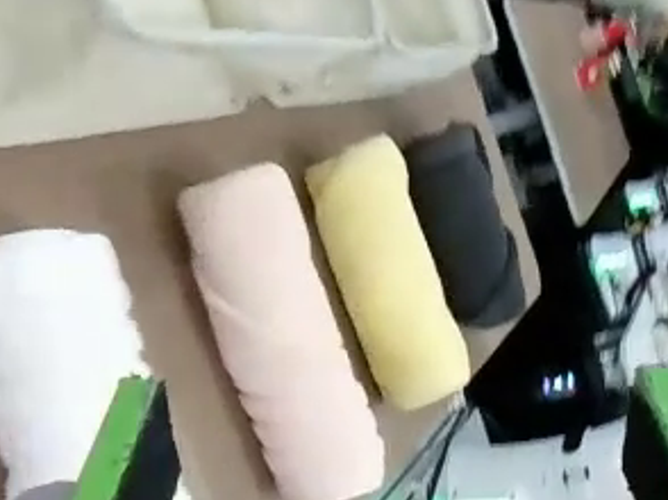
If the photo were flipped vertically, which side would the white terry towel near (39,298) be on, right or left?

left

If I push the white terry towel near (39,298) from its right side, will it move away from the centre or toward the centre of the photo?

away from the centre

